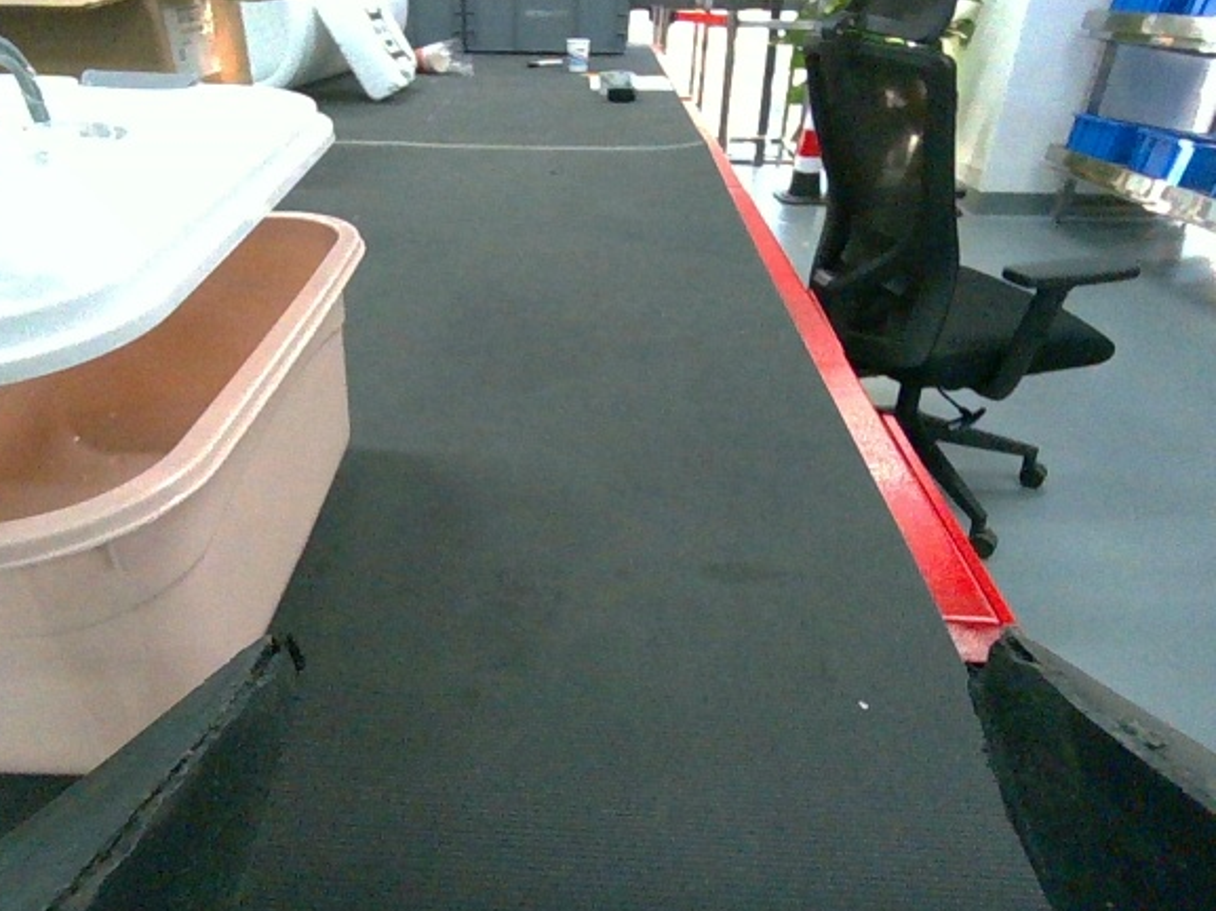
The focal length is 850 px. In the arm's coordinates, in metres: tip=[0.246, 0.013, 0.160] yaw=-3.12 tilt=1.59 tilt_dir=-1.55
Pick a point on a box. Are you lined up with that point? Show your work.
Box: pixel (102, 517)
Spot straight below the gripper: below the image
Gap right in the image ≈ -0.141 m
Gap up in the image ≈ 0.128 m
Image right, in the arm's axes = (cos(yaw), sin(yaw)) = (cos(-3.12), sin(-3.12)) = (-1.000, -0.022)
Image up, in the arm's axes = (-sin(yaw), cos(yaw)) = (0.022, -1.000)
Move = gap right · image right + gap up · image up = -0.141 · (-1.000, -0.022) + 0.128 · (0.022, -1.000) = (0.144, -0.125) m
New position = tip + move = (0.246, 0.013) + (0.144, -0.125) = (0.390, -0.112) m
Length of the move = √(0.144² + (-0.125)²) = 0.191 m
Lined up (within 0.02 m)? 0.191 ≥ 0.02, so no
